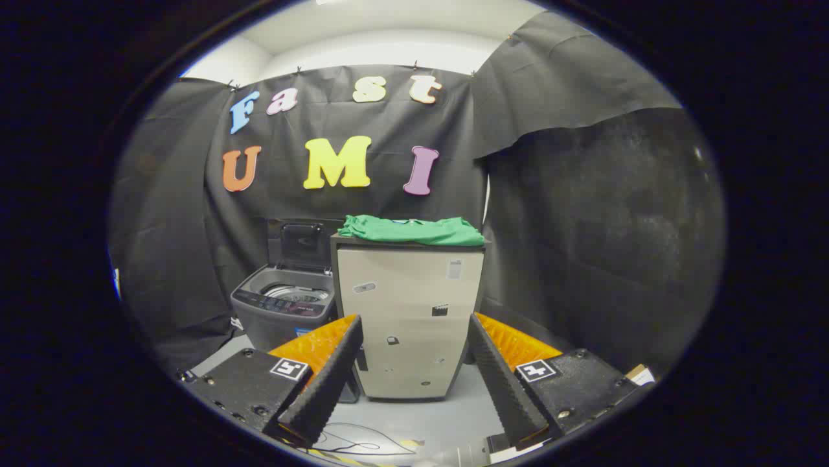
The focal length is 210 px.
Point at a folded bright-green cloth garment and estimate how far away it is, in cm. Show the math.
Location: (410, 229)
Opposite edges: (339, 228), (480, 232)
Size in the image = √((480 − 339)² + (232 − 228)²) = 141 px
Actual size ≈ 34.7 cm
Depth = focal length × actual size ÷ size in the image = 210 × 34.7 ÷ 141 = 51.7 cm
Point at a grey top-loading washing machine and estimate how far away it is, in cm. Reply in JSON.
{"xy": [285, 308], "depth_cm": 45.9}
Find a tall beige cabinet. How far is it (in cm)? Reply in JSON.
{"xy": [409, 317], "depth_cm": 48.7}
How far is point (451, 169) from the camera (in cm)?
105.6
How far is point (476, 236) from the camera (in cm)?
47.9
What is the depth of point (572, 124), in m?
0.387
